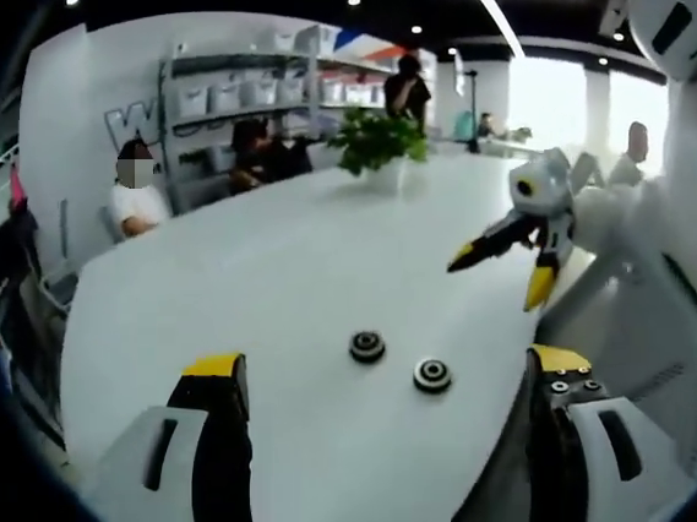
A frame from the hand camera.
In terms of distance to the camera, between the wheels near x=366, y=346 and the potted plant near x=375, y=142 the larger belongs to the potted plant.
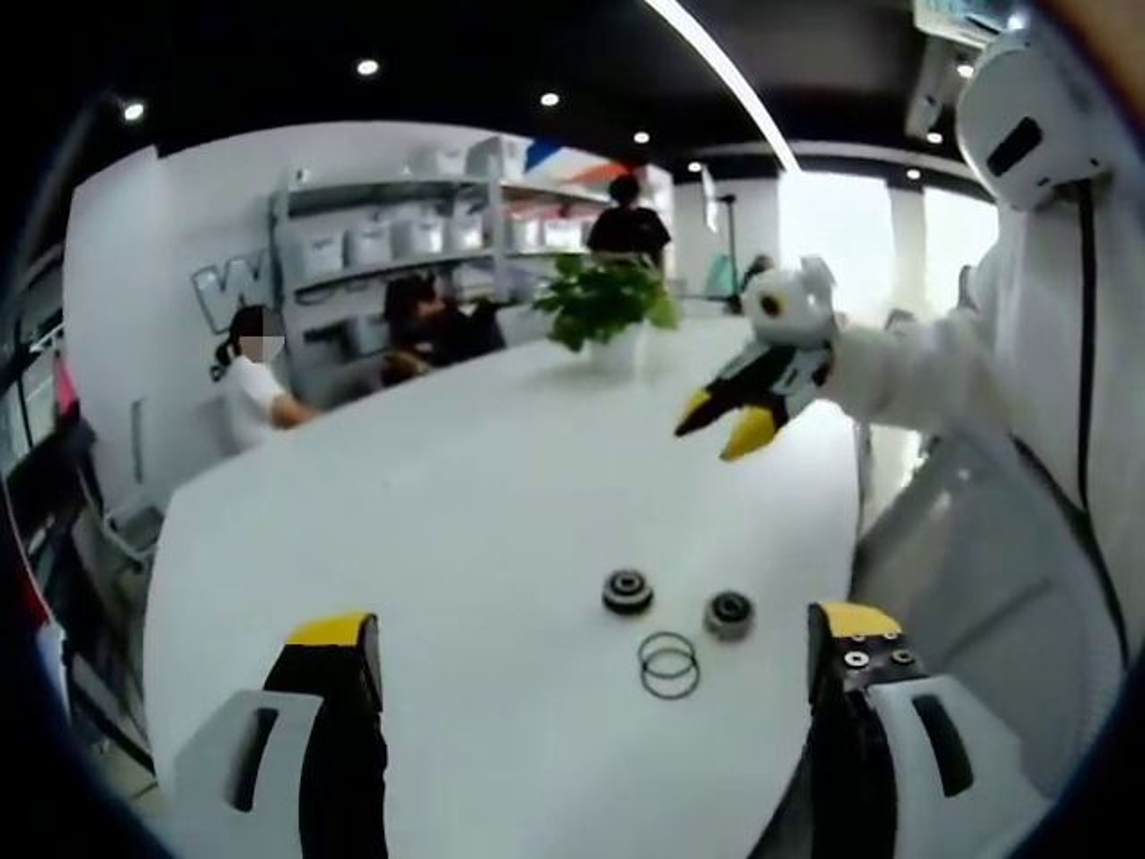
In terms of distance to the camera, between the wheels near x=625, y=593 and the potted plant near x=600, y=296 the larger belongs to the potted plant.
